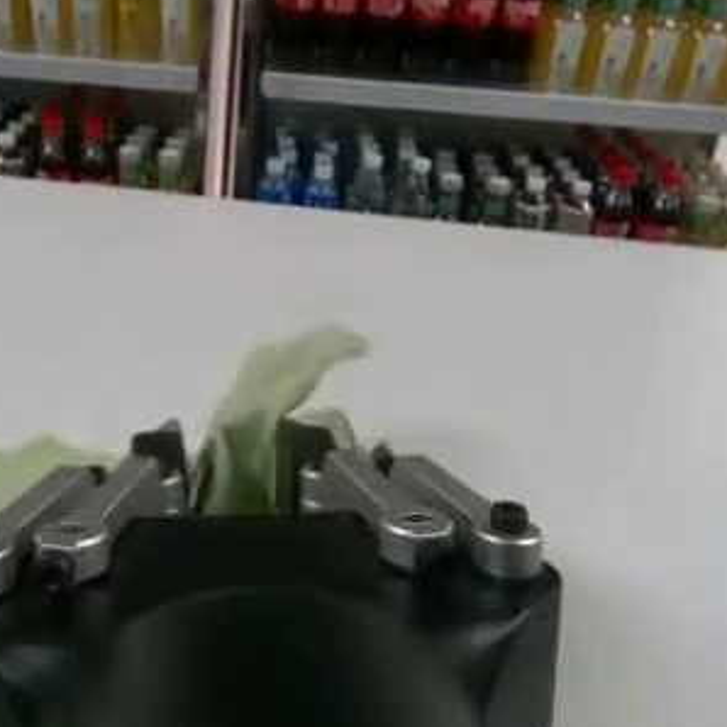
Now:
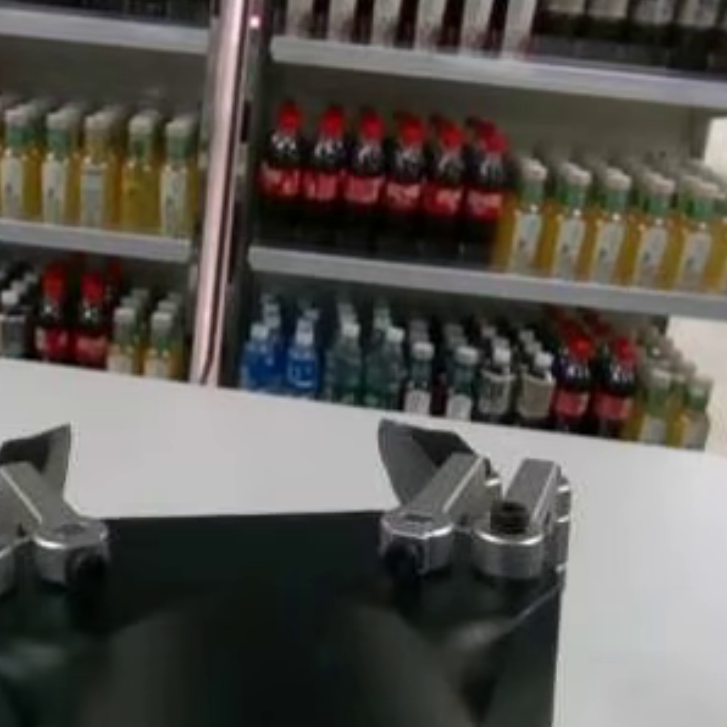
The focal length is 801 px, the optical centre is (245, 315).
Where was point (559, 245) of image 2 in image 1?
[605, 57]
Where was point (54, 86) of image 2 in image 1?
out of view
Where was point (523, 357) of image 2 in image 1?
[559, 186]
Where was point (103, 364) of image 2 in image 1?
hidden
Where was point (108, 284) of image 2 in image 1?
[111, 122]
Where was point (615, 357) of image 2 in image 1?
[659, 183]
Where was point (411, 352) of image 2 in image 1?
[438, 184]
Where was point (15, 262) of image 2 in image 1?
[11, 103]
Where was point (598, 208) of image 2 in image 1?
[650, 13]
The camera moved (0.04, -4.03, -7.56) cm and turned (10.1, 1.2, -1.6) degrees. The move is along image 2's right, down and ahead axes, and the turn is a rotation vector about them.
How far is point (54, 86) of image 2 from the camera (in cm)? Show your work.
Same point in image 1: out of view, so can't triangulate
Estimated depth ≈ 163.4 cm
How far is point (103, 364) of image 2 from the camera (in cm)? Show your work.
Same point in image 1: hidden, so can't triangulate
Estimated depth ≈ 149.6 cm
